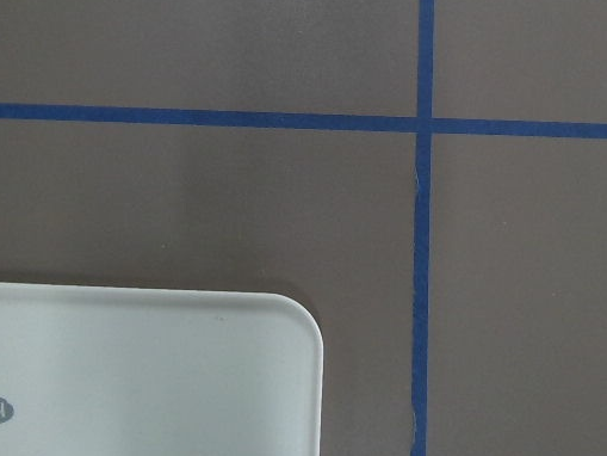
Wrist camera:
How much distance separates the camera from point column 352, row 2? Approximately 36.2 centimetres
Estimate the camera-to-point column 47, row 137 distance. Approximately 35.7 centimetres
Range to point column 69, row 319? Approximately 34.7 centimetres
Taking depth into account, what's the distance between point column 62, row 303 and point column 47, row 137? Approximately 10.7 centimetres
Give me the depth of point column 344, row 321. Approximately 34.9 centimetres
